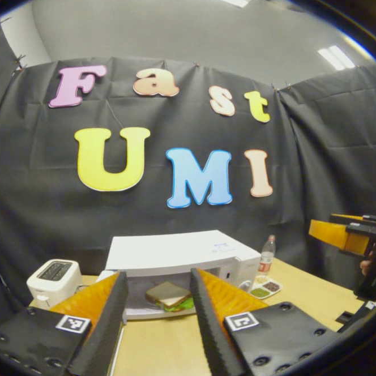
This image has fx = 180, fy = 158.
Camera-to-sandwich seen at x=169, y=296 range?

Approximately 19.4 inches.

what's the real distance the sandwich seen at x=169, y=296 to the white microwave oven seen at x=183, y=252

Approximately 7.7 inches.

how far away is the spot at pixel x=77, y=69 from the camera in this shot

Approximately 26.3 inches.

Check whether the distance from the camera to the white microwave oven seen at x=183, y=252 is below 9 inches. Answer yes or no.

No.

Compare the spot at pixel x=36, y=204 with the spot at pixel x=188, y=80: which one is closer to the camera?

The spot at pixel x=36, y=204.

Depth of the spot at pixel x=212, y=160 from the viewer?

Approximately 35.8 inches.

I'd like the distance from the camera to the spot at pixel x=164, y=60.

Approximately 34.1 inches.

How far is the spot at pixel x=195, y=241 from where the picture was taken?

Approximately 23.4 inches.

